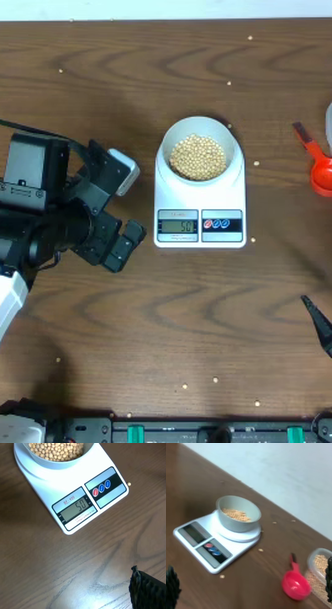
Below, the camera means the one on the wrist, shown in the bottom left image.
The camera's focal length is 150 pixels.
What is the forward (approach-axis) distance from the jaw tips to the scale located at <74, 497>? I'd say 193 millimeters.
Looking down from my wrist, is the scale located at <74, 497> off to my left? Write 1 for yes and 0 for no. 0
